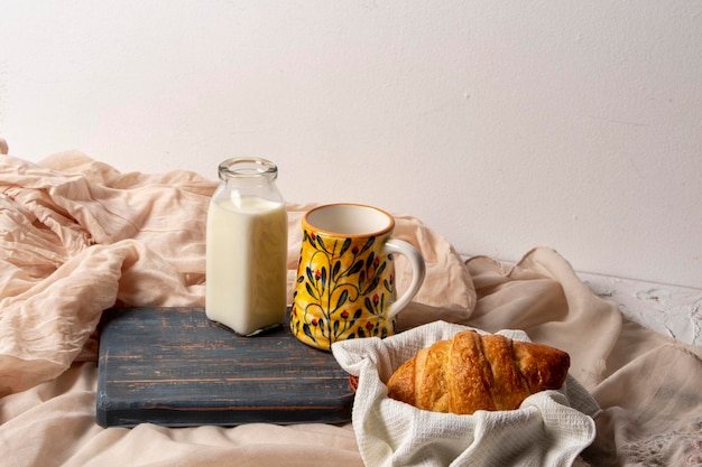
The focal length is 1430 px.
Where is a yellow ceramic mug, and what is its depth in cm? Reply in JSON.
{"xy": [349, 276], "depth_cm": 115.0}
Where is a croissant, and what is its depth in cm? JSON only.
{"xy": [477, 374], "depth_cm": 103.3}
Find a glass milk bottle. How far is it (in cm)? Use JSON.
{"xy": [246, 248], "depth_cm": 117.0}
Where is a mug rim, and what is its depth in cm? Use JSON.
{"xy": [348, 234], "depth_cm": 115.6}
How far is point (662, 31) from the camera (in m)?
1.433
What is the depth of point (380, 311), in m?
1.172
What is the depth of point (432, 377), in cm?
104.9
